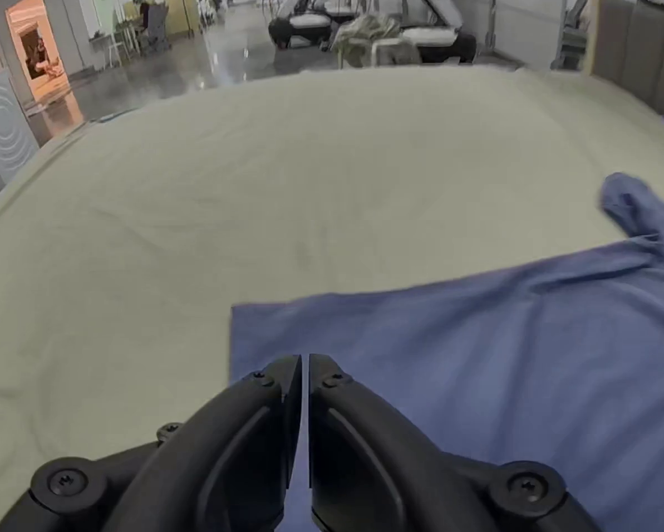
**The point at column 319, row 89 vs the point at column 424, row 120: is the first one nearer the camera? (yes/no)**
no

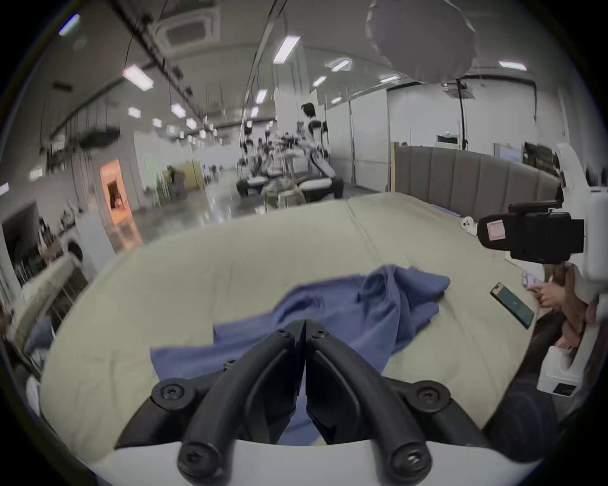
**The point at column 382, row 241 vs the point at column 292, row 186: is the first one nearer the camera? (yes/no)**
yes

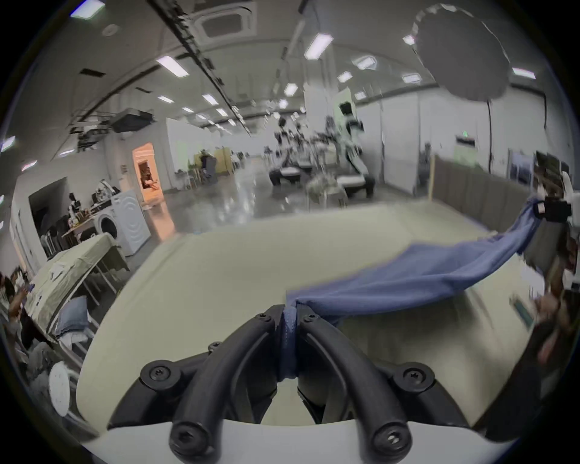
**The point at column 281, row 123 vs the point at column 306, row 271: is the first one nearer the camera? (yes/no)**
no

